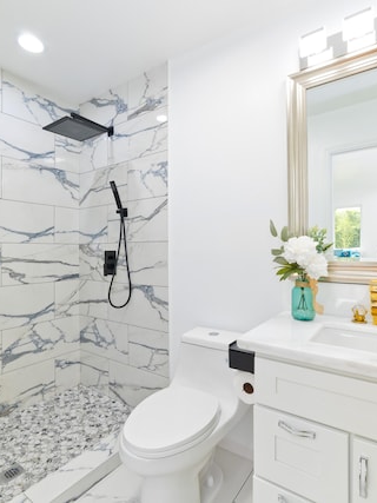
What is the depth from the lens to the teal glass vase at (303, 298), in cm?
132.5
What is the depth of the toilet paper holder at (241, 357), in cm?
116.6
